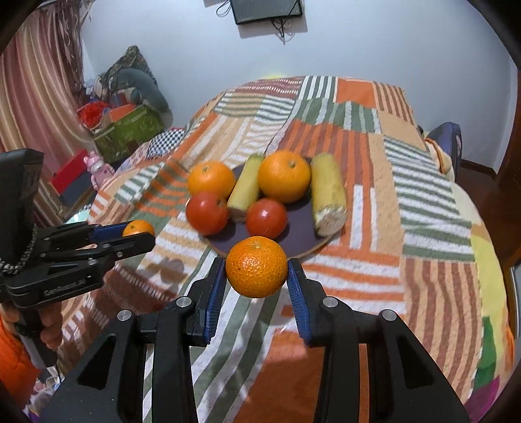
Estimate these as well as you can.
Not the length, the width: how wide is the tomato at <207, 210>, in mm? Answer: about 50 mm
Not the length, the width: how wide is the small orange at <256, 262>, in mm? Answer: about 34 mm
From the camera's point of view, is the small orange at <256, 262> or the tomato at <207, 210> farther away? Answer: the tomato
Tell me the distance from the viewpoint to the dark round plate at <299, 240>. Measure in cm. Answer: about 21.0 cm
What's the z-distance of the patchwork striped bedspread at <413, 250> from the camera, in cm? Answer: about 17.0 cm
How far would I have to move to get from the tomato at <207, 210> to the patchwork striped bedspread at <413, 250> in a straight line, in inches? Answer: about 9.2 in
